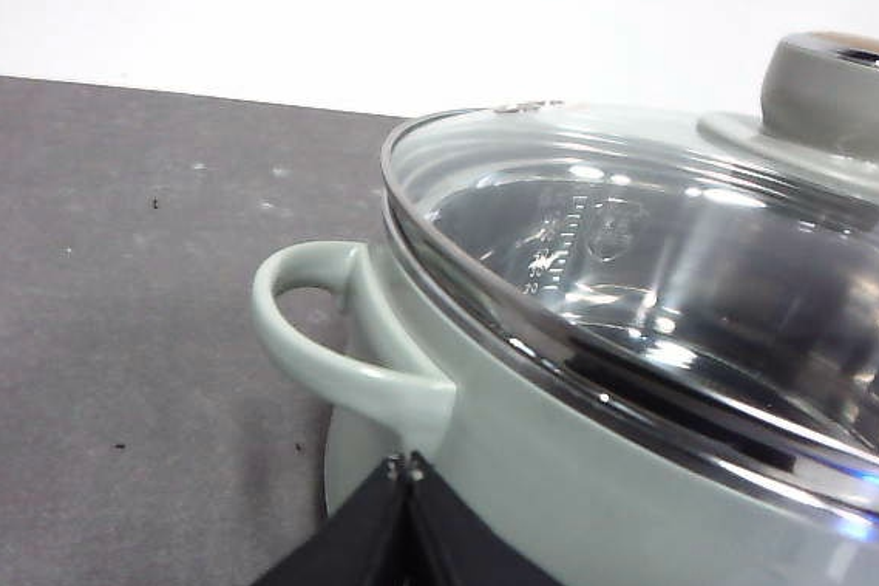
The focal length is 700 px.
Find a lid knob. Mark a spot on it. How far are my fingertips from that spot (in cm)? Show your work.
Where the fingertips would meet: at (403, 475), depth ≈ 13.3 cm
Lid knob: at (822, 99), depth ≈ 17.8 cm
Ahead = object depth - fingertip depth = 17.8 - 13.3 = 4.5 cm
Right of the fingertips ≈ 10.6 cm
Down from the fingertips ≈ -8.6 cm
Distance = √(ahead² + right² + down²) = √(4.5² + 10.6² + (-8.6)²) = 14.4 cm
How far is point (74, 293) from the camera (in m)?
0.382
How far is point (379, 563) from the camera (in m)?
0.095
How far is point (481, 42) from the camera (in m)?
0.779
